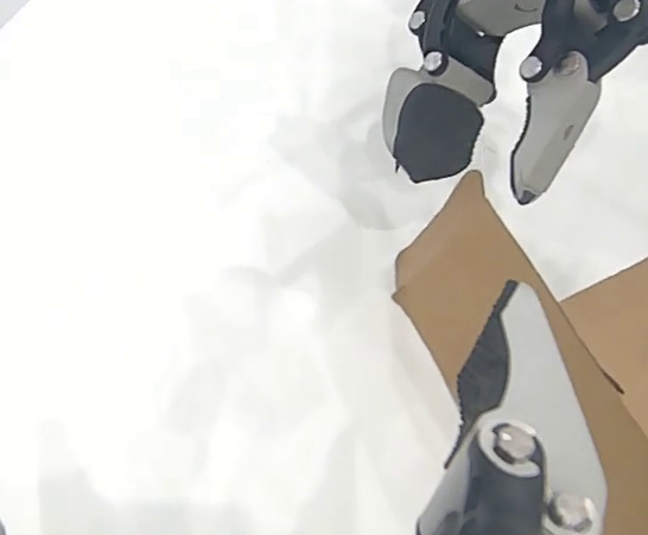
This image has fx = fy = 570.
Query: Which of the surface at [578, 157] and the surface at [312, 157] is at the front, depth-wise?
Result: surface at [312, 157]
Query: The surface at [516, 380] or the surface at [160, 186]: which one is nearer the camera?
Result: surface at [516, 380]
Query: From where this photo was taken, how far away is the surface at [491, 63], in centimetres? Leave out the unit.
Result: 26.5
Query: Is the surface at [324, 478] less than 20 centimeters from the camera? (yes/no)
Result: No.
Query: Quick one: depth of the surface at [223, 437], in centimetres? Leave out the unit.
Result: 23.2
